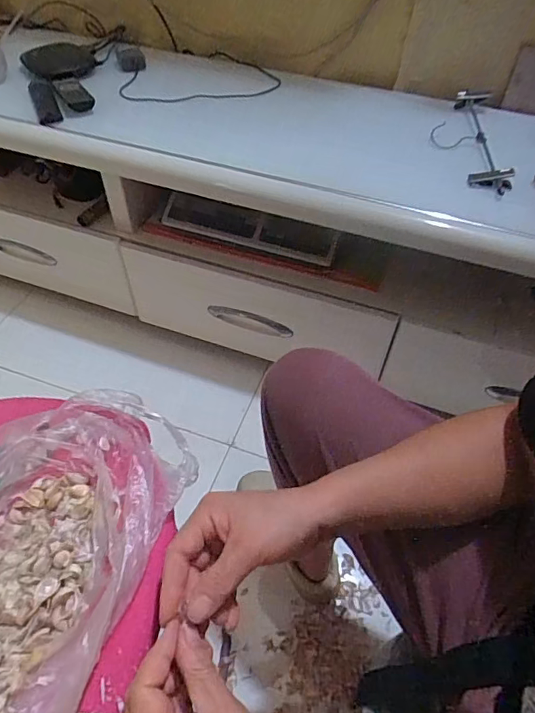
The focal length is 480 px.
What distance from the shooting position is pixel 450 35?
932mm

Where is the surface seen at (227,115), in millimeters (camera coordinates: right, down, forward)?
(-81, -494, 988)

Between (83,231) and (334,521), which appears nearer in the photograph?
(334,521)

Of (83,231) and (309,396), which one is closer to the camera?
(309,396)

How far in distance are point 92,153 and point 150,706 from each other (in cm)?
75.0

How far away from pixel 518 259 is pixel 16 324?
1.000m

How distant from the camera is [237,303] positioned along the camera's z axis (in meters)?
0.898

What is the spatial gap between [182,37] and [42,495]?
1.193 m

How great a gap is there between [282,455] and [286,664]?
0.405 metres

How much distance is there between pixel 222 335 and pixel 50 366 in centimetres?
36.7

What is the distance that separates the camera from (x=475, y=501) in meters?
0.370

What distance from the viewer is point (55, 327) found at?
1.077 m

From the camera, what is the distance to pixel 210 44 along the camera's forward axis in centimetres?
113.0

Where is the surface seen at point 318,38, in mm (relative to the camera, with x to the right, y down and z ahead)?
(102, -634, 961)

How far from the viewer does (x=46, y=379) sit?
3.260ft

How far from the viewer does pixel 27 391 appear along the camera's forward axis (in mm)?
993

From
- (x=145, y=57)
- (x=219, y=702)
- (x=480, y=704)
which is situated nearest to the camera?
(x=219, y=702)

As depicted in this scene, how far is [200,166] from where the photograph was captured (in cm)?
73.3

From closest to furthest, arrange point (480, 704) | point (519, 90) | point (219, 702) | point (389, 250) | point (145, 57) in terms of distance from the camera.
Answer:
point (219, 702) < point (480, 704) < point (389, 250) < point (519, 90) < point (145, 57)

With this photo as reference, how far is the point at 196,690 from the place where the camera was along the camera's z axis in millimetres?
277

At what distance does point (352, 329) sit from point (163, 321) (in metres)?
0.407

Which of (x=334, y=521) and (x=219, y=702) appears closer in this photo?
(x=219, y=702)

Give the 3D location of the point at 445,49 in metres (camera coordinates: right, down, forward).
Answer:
(0.354, -0.611, 0.961)
